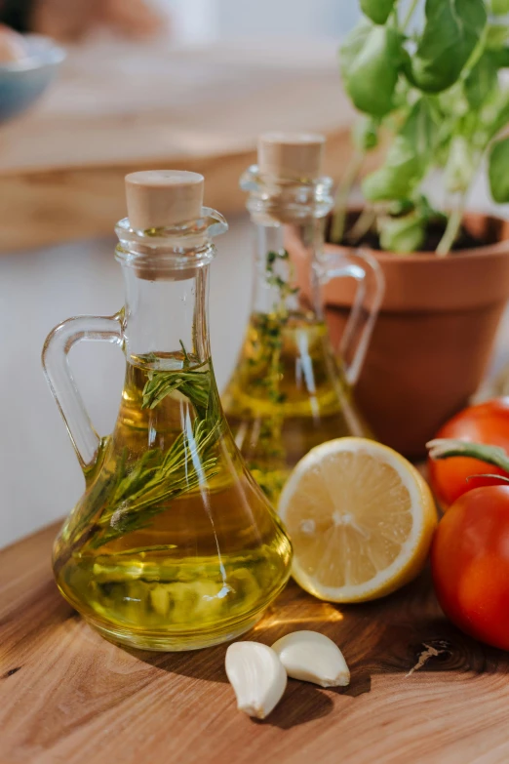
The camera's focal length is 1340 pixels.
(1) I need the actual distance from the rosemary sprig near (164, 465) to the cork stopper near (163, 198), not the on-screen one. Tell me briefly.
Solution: About 0.098 meters apart.
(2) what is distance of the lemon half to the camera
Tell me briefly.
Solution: The lemon half sits about 0.531 meters away.
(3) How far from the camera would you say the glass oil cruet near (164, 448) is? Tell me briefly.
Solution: Around 0.484 meters.
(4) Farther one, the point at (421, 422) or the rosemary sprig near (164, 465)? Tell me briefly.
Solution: Looks like the point at (421, 422).
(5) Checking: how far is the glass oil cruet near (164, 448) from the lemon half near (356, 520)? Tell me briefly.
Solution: Close to 0.092 meters.
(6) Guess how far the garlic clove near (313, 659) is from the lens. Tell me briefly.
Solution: The depth is 0.485 meters.
